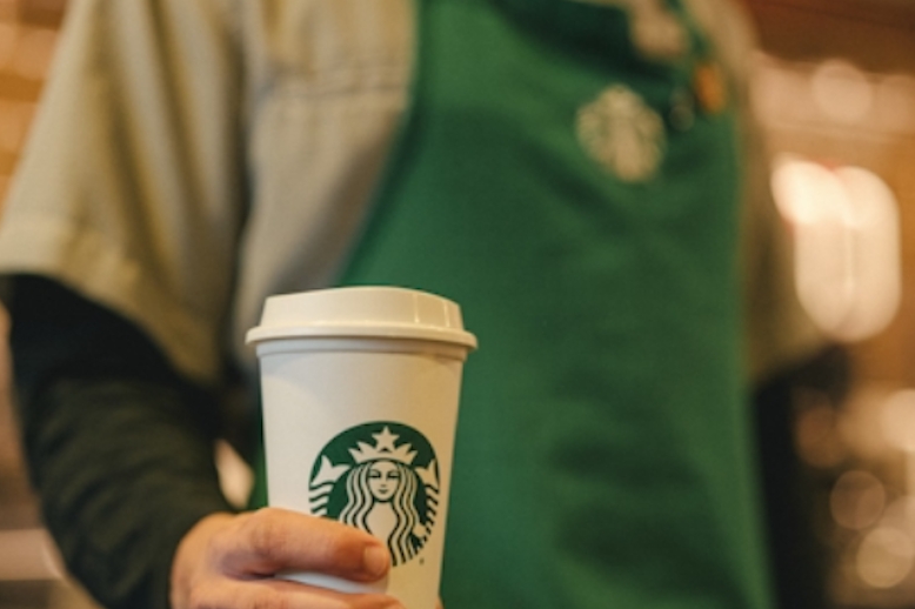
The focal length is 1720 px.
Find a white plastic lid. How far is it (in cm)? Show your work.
Location: (362, 315)
Endpoints: (261, 315), (459, 318)
Size in the image = √((459 − 261)² + (318 − 315)²) = 198 px
Real size ≈ 8.2 cm
Depth = focal length × real size / size in the image = 1720 × 8.2 / 198 = 71.2 cm
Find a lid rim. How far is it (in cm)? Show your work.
Location: (362, 334)
Endpoints: (247, 334), (475, 339)
Size in the image = √((475 − 247)² + (339 − 334)²) = 228 px
Real size ≈ 9.4 cm
Depth = focal length × real size / size in the image = 1720 × 9.4 / 228 = 70.9 cm
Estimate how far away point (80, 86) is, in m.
0.949
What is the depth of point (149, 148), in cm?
95.4
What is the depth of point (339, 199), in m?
0.944
